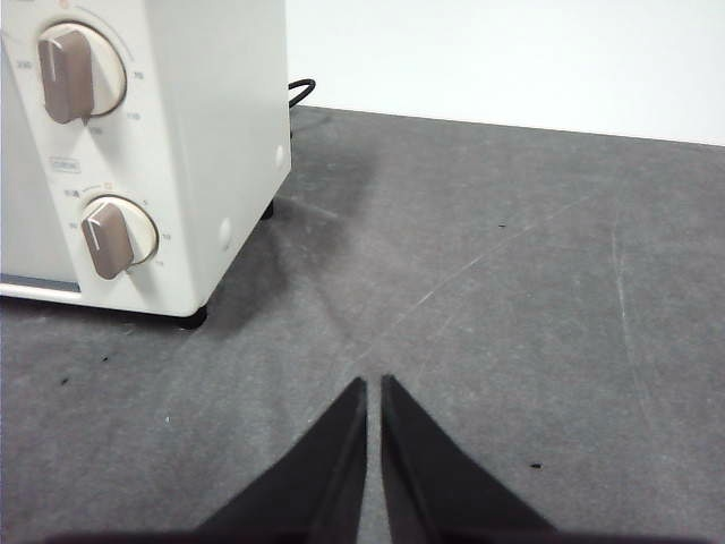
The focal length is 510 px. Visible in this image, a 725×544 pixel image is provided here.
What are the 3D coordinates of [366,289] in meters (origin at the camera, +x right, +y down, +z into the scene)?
(-0.003, 0.013, 0.351)

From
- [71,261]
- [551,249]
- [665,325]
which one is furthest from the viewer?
[551,249]

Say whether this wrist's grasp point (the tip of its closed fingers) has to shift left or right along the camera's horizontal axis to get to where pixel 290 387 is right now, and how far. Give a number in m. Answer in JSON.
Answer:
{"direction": "left", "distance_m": 0.044}

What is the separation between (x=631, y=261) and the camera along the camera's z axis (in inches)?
15.85

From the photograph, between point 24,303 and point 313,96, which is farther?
point 313,96

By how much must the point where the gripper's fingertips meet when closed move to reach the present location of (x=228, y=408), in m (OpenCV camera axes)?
(-0.073, 0.040, 0.136)

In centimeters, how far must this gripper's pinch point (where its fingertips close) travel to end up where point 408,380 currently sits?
16.4

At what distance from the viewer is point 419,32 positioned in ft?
2.034

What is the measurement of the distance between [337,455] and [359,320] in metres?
0.239

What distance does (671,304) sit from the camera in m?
0.358

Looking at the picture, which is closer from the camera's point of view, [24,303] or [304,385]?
[304,385]

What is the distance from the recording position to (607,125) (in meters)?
0.647

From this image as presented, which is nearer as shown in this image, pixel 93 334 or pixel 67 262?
pixel 67 262

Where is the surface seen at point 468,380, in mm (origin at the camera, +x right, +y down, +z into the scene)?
(54, 62, 286)

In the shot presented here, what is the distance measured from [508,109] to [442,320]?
1.392 ft

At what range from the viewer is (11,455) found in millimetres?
229

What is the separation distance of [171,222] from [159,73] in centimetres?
6.8

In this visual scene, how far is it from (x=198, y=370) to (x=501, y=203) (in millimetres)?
314

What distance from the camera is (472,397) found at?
27.6cm

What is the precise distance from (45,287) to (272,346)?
0.125m

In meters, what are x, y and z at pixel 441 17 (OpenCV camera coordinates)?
(0.083, -0.300, 0.608)

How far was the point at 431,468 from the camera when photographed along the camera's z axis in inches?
3.13

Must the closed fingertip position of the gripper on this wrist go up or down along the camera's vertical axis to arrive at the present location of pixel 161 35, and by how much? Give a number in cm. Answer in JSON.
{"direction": "up", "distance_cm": 12.2}

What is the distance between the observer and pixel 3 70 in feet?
0.693

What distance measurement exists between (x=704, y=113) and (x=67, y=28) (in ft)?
2.222

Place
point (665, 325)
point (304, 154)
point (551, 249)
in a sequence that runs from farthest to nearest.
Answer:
point (304, 154), point (551, 249), point (665, 325)

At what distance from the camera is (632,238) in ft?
1.421
